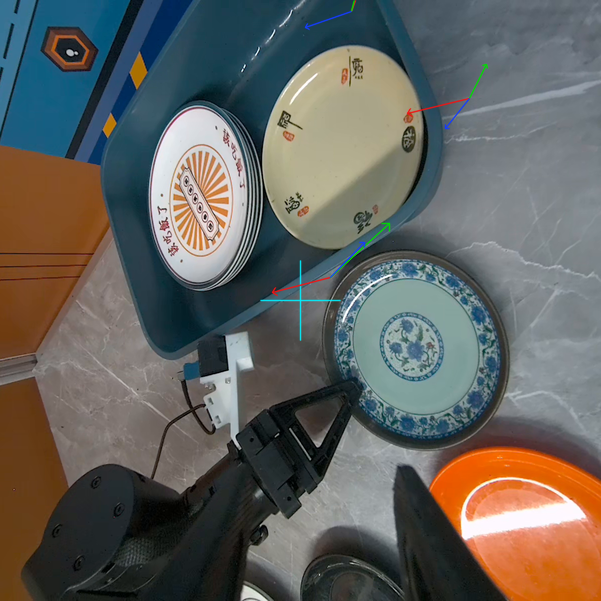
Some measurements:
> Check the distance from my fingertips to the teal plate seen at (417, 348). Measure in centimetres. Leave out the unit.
20.7
